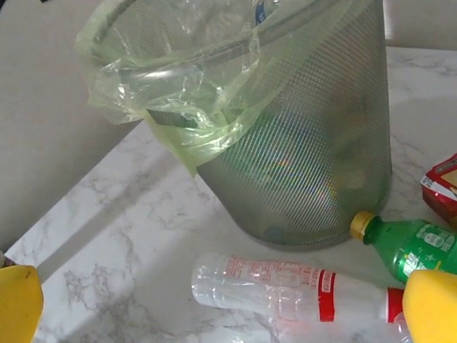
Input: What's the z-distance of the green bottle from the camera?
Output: Roughly 33 cm.
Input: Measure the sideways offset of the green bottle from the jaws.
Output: About 16 cm to the right.
